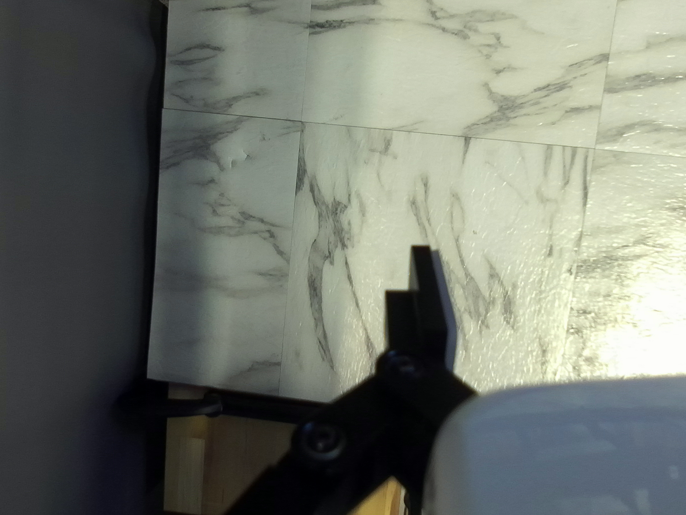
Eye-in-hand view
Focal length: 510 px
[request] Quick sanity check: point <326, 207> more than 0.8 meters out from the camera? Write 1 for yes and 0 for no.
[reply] 0
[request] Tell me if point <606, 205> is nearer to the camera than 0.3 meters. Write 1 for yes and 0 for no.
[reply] 0
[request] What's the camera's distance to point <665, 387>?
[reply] 0.073 meters.
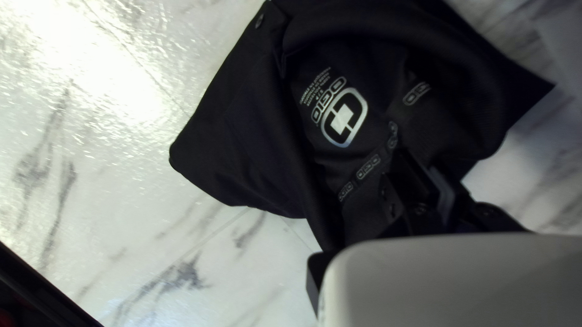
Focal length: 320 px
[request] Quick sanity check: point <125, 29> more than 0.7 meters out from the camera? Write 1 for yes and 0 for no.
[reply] 0
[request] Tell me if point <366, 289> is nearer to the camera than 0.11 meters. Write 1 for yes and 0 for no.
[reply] 1
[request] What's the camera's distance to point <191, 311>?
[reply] 0.431 meters.
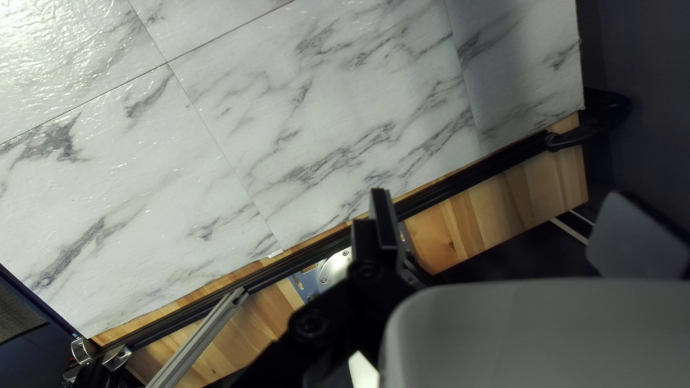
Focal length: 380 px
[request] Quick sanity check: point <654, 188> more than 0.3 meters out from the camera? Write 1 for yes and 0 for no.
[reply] 1
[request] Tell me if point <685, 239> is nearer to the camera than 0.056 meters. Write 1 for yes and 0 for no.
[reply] 0
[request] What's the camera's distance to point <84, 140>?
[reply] 0.421 meters.
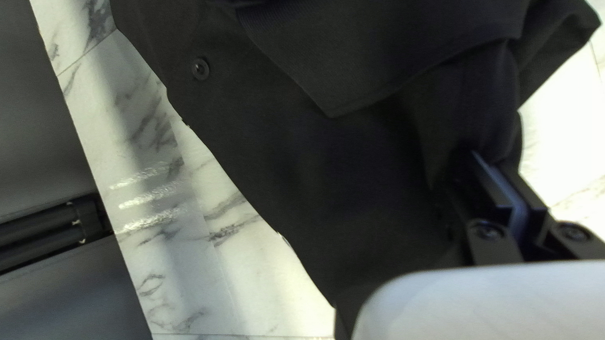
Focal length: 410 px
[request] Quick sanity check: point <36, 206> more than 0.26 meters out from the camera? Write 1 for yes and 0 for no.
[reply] 1
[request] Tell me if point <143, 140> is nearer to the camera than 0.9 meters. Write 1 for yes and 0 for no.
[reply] 1
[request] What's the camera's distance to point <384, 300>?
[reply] 0.072 meters.
